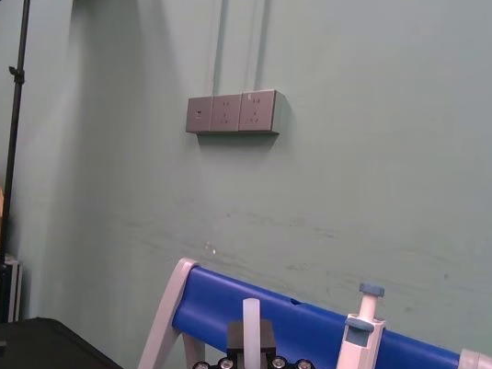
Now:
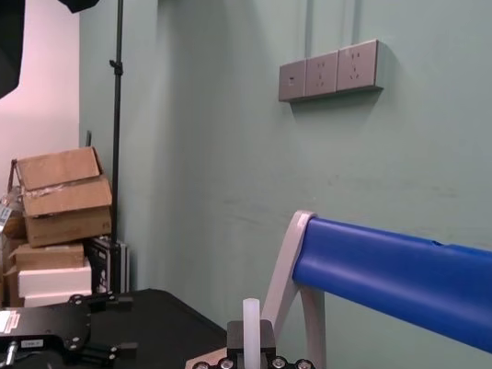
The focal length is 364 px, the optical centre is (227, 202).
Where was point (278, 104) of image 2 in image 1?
[185, 134]
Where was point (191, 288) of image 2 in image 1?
[88, 311]
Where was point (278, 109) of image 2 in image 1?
[184, 139]
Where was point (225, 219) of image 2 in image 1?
[128, 242]
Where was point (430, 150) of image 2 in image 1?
[314, 195]
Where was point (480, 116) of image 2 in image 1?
[353, 170]
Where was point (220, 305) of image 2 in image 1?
[117, 330]
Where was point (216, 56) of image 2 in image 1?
[129, 77]
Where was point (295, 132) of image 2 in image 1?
[200, 164]
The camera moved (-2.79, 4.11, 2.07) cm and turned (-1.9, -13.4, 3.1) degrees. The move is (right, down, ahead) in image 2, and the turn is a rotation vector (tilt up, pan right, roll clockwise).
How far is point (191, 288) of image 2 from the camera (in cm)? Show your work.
In image 1: (88, 311)
Lens distortion: small
Without the rotation = (88, 311) rotated by (1.9, 13.4, -3.1) degrees = (185, 297)
Shift in y = 297 − 288 = 9 px, too small to triangulate
Estimated depth ≈ 133.2 cm
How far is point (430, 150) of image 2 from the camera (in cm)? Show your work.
In image 1: (314, 195)
Lens distortion: small
Without the rotation = (314, 195) rotated by (1.9, 13.4, -3.1) degrees = (410, 174)
Shift in y = 174 − 150 = 24 px
Pixels from centre = 174 − 202 = -28 px
Depth = (focal length × move down − pixels from centre × move ahead) ÷ shift = (364 × 4.11 − (-28) × 2.07) ÷ 24 = (1496.04 − (-57.96)) ÷ 24 = 1554 ÷ 24 = 64.8 cm
